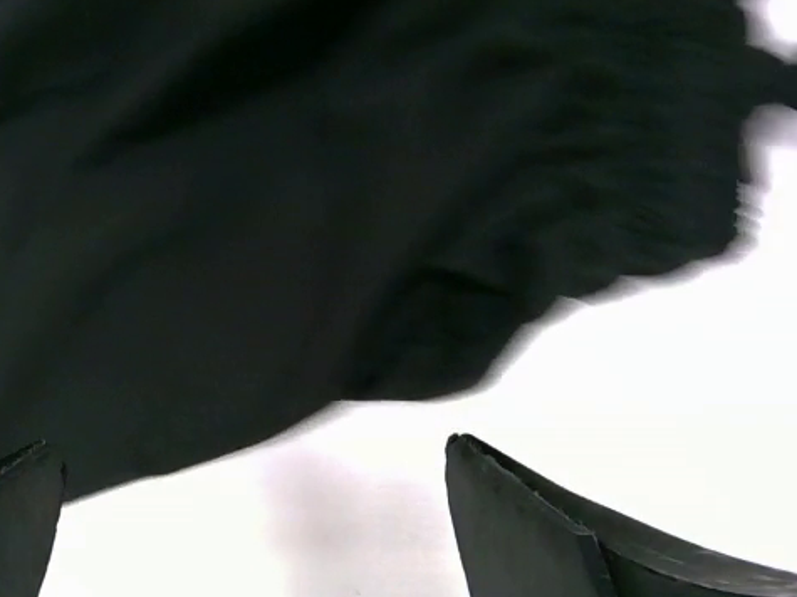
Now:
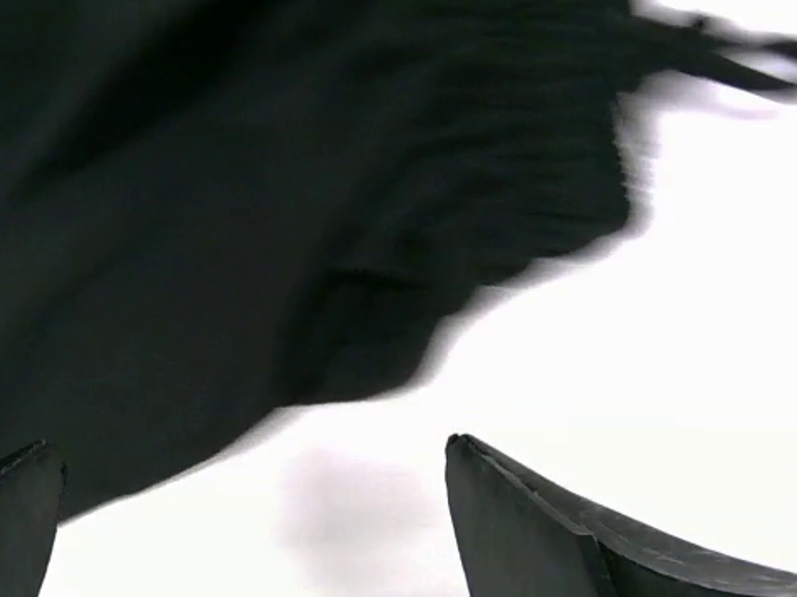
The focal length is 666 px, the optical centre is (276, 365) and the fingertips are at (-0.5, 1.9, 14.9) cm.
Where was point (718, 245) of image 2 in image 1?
out of view
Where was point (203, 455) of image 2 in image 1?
[244, 443]
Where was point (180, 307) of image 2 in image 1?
[242, 292]
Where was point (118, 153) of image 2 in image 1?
[199, 128]
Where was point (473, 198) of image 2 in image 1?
[583, 207]
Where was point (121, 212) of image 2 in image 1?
[193, 189]
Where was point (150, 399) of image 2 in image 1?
[196, 382]
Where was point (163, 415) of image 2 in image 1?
[208, 398]
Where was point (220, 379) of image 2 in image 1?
[275, 368]
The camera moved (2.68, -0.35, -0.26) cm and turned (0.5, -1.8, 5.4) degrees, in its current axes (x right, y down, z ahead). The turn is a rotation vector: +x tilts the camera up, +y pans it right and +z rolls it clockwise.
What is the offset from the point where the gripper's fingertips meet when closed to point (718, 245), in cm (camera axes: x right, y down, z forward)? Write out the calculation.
In image 1: out of view, so can't triangulate
Depth by eye ≈ 20.1 cm
Right of the camera ≈ 13.5 cm
Down from the camera ≈ -3.7 cm
Offset = (right, down, depth) - fingertips = (13.5, -3.7, 20.1) - (-0.5, 1.9, 14.9) = (14.0, -5.6, 5.2) cm
Between the fingers? no
